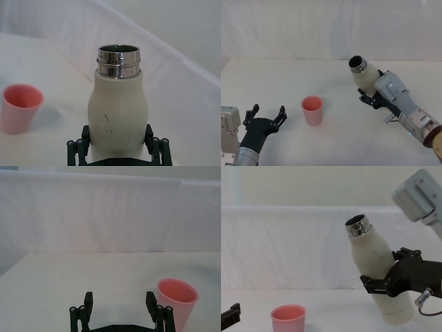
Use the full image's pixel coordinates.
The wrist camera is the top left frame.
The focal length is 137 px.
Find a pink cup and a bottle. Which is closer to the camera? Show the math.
Pink cup: at (20, 108), depth ≈ 22.8 cm
Bottle: at (117, 114), depth ≈ 12.1 cm
Comparison: 12.1 < 22.8
Closer to the camera: bottle
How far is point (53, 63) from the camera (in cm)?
57.5
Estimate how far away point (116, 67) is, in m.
0.111
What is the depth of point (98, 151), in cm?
14.6
